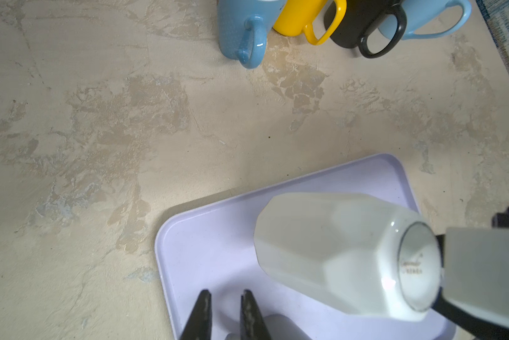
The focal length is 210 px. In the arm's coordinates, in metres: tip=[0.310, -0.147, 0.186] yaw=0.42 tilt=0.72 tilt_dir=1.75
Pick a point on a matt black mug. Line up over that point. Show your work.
Matt black mug: at (367, 13)
Spot straight below the gripper: (201, 260)
Error right in the image ≈ 0.221 m
Error up in the image ≈ 0.315 m
Image right, in the arm's axes = (cos(yaw), sin(yaw)) = (cos(0.42), sin(0.42)) = (0.913, 0.408)
Image up, in the arm's axes = (-sin(yaw), cos(yaw)) = (-0.408, 0.913)
Move = error right × image right + error up × image up = 0.221 × (0.913, 0.408) + 0.315 × (-0.408, 0.913) = (0.073, 0.378) m
New position = tip + move = (0.310, -0.147) + (0.073, 0.378) = (0.383, 0.231) m
Distance to move = √(0.073² + 0.378²) = 0.385 m
Lined up already (within 0.02 m)? 0.385 ≥ 0.02, so no
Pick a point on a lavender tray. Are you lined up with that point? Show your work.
Lavender tray: at (203, 245)
Spot straight below the gripper: (201, 260)
Error right in the image ≈ 0.002 m
Error up in the image ≈ 0.016 m
Image right, in the arm's axes = (cos(yaw), sin(yaw)) = (cos(0.42), sin(0.42)) = (0.913, 0.408)
Image up, in the arm's axes = (-sin(yaw), cos(yaw)) = (-0.408, 0.913)
Move = error right × image right + error up × image up = 0.002 × (0.913, 0.408) + 0.016 × (-0.408, 0.913) = (-0.005, 0.015) m
New position = tip + move = (0.310, -0.147) + (-0.005, 0.015) = (0.305, -0.132) m
Distance to move = √((-0.005)² + 0.015²) = 0.016 m
Lined up (within 0.02 m)? 0.016 < 0.02, so yes
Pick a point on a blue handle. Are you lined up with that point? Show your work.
Blue handle: at (254, 25)
Spot straight below the gripper: (201, 260)
Error right in the image ≈ 0.041 m
Error up in the image ≈ 0.228 m
Image right, in the arm's axes = (cos(yaw), sin(yaw)) = (cos(0.42), sin(0.42)) = (0.913, 0.408)
Image up, in the arm's axes = (-sin(yaw), cos(yaw)) = (-0.408, 0.913)
Move = error right × image right + error up × image up = 0.041 × (0.913, 0.408) + 0.228 × (-0.408, 0.913) = (-0.056, 0.225) m
New position = tip + move = (0.310, -0.147) + (-0.056, 0.225) = (0.254, 0.078) m
Distance to move = √((-0.056)² + 0.225²) = 0.232 m
Lined up (within 0.02 m)? 0.232 ≥ 0.02, so no
